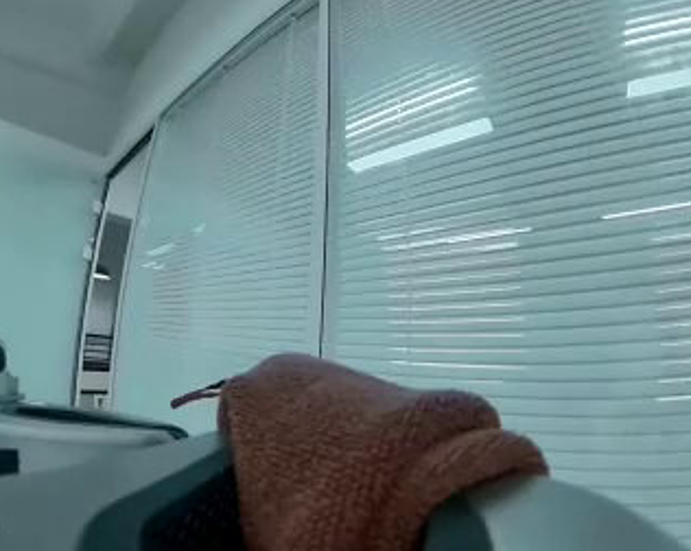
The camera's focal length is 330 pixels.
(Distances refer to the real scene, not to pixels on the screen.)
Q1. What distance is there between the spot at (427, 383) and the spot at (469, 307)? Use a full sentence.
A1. distance from the spot at (427, 383) to the spot at (469, 307) is roughly 13.2 cm

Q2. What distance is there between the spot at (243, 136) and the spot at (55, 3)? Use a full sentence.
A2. distance from the spot at (243, 136) to the spot at (55, 3) is roughly 217.9 cm

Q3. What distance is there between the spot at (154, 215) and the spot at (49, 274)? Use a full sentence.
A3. distance from the spot at (154, 215) to the spot at (49, 274) is roughly 114.5 cm

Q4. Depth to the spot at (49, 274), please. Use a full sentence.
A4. The spot at (49, 274) is at a depth of 154.6 cm.

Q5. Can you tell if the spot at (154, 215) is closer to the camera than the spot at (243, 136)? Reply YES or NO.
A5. NO

